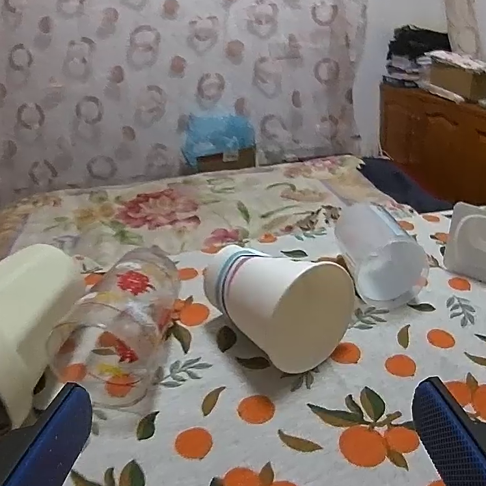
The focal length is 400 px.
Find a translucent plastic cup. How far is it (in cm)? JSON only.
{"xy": [385, 261], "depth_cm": 30.2}
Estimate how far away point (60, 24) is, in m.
1.562
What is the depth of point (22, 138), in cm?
179.2
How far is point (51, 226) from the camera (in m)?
1.116
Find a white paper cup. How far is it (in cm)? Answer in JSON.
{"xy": [295, 309], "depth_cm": 22.2}
